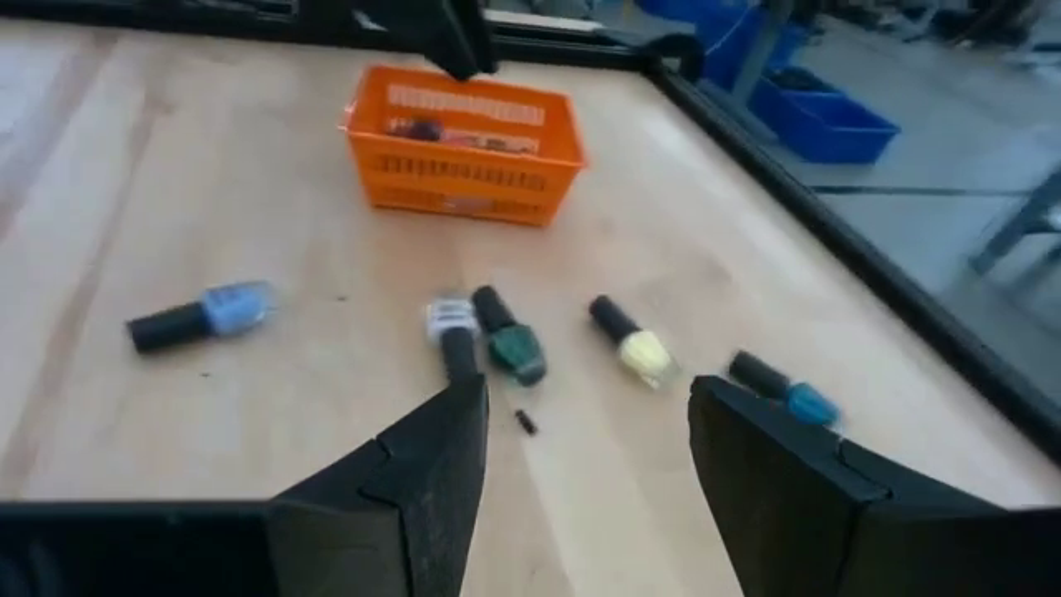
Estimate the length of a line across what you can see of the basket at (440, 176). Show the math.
Actual size ≈ 14.6 cm
Edges: (347, 132), (583, 160)
Size in the image = √((583 − 347)² + (160 − 132)²) = 238 px
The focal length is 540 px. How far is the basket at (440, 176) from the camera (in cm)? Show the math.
Distance from the camera = focal length × actual size / size in the image = 540 × 14.6 / 238 = 33.1 cm
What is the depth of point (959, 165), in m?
3.133
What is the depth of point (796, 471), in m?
0.069
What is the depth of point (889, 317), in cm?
38.0
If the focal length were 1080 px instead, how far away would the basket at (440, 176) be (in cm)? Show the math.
Distance from the camera = focal length × actual size / size in the image = 1080 × 14.6 / 238 = 66.3 cm
